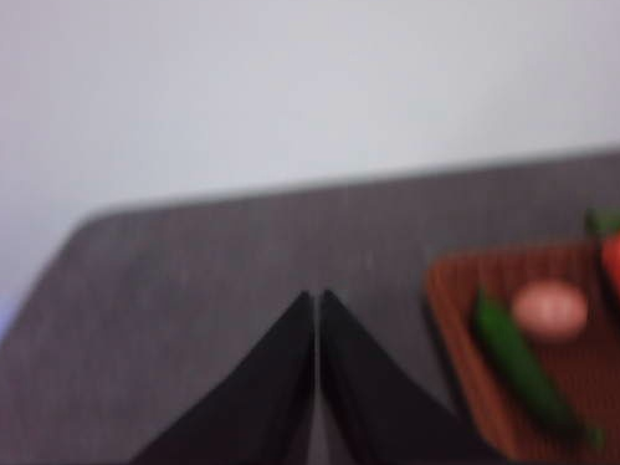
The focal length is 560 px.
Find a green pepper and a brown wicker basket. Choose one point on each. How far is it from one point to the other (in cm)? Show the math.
Green pepper: at (511, 356), depth ≈ 41.5 cm
Brown wicker basket: at (601, 372), depth ≈ 42.2 cm
Gap across the image ≈ 7.1 cm
Depth gap = 42.2 - 41.5 = 0.7 cm
Straight-line distance = √(gap across the image² + depth gap²) = √(7.1² + 0.7²) = 7.1 cm
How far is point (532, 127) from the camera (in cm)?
76.2
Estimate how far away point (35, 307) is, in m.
0.59
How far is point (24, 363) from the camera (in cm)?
52.1
